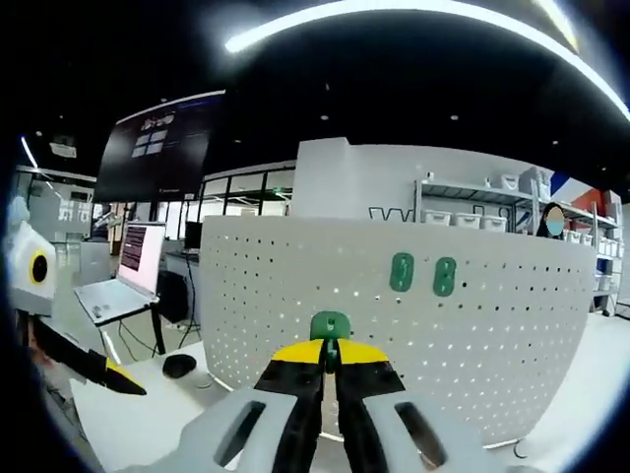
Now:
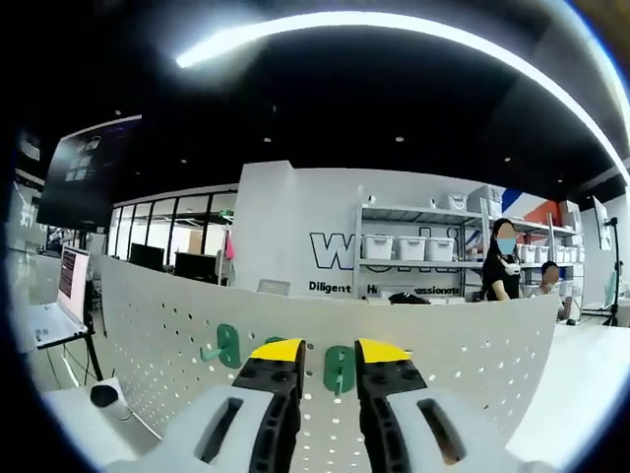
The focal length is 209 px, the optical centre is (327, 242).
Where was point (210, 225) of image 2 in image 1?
[265, 202]
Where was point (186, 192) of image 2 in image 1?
[240, 171]
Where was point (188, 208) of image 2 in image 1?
[241, 186]
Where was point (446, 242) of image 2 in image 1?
[499, 221]
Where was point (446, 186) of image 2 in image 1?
[499, 166]
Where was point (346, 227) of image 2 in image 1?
[403, 202]
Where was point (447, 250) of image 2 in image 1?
[500, 229]
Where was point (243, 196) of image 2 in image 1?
[301, 171]
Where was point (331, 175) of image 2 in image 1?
[388, 152]
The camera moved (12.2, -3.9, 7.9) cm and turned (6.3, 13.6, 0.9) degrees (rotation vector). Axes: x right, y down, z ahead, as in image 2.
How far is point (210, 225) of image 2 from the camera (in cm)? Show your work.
Same point in image 1: (265, 202)
Lens distortion: too large to triangulate
Estimated depth ~ 356.1 cm
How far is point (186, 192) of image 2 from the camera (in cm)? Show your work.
Same point in image 1: (240, 171)
Lens distortion: too large to triangulate
Estimated depth ~ 367.1 cm
